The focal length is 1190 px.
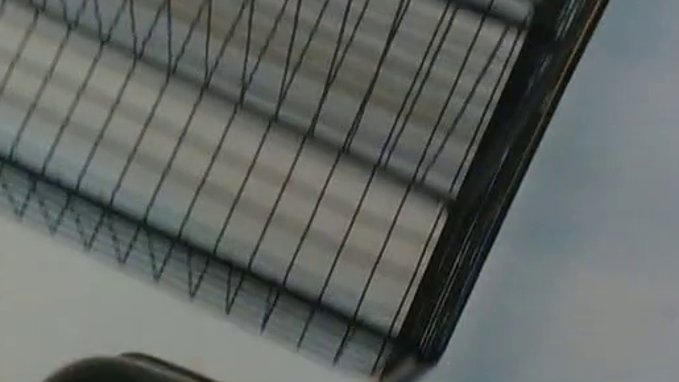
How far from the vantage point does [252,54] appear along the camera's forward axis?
19.01 inches

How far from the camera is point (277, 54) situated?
19.06 inches

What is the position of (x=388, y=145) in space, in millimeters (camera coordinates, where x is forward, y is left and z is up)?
(478, -18, 17)

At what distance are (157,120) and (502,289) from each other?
0.489 ft

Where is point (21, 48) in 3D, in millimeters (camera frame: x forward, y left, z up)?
(469, 125, 58)

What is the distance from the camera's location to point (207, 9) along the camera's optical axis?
48.4cm

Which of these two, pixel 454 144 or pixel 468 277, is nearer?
pixel 468 277

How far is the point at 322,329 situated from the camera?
0.460 metres

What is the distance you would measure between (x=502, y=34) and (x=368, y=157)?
0.242 ft

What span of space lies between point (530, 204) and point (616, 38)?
0.254ft

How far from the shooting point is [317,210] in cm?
47.0

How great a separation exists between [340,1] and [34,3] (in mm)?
122

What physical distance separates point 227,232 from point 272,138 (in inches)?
1.64

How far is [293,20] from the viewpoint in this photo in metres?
0.487

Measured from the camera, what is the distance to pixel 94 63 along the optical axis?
1.543 ft

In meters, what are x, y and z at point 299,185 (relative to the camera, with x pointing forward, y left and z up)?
(0.472, 0.015, 0.002)

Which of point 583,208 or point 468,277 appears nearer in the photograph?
point 468,277

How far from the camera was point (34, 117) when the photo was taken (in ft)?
1.517

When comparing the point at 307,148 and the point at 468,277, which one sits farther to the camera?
the point at 307,148

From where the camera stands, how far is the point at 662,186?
49.6 cm

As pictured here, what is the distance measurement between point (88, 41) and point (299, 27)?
8.4cm
